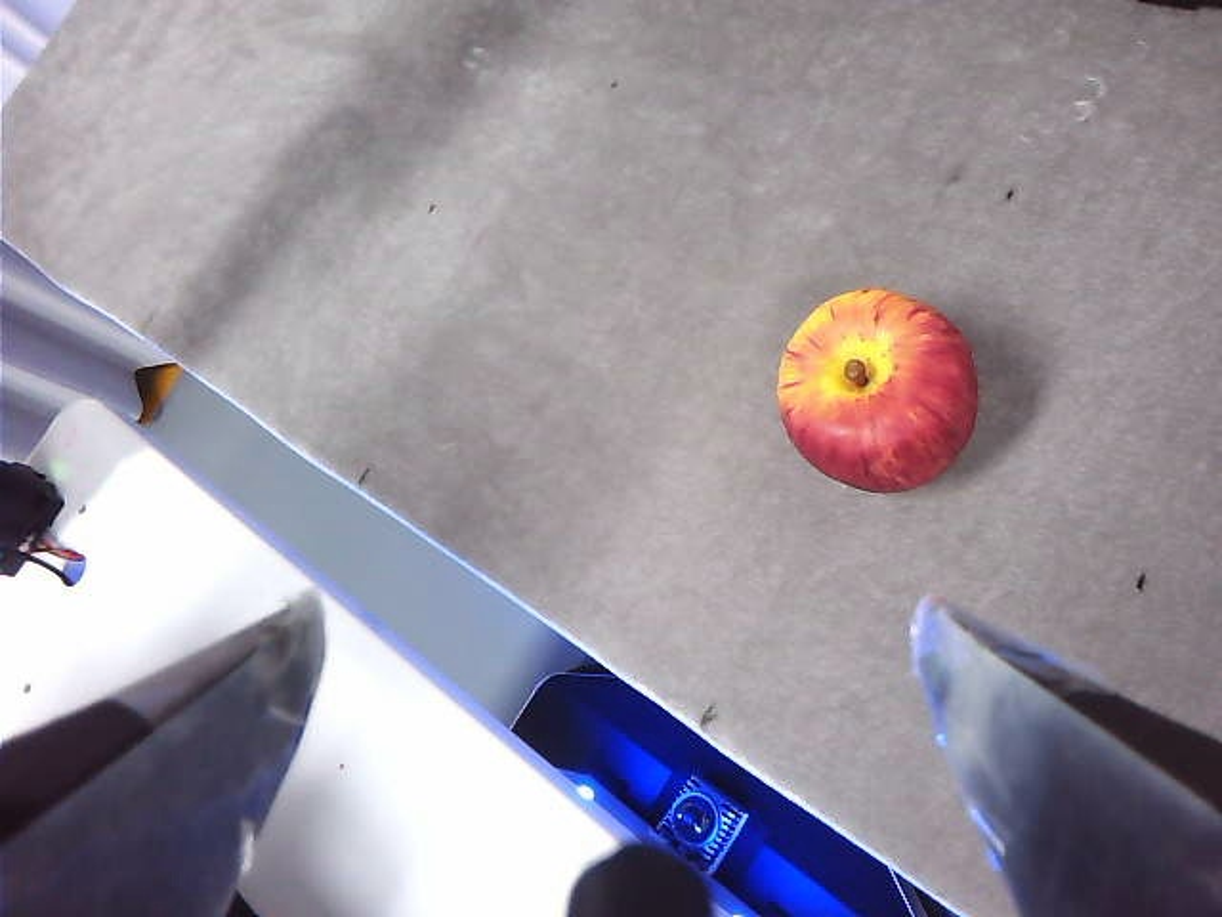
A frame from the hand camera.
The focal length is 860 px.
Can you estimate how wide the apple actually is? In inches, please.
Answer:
2.6
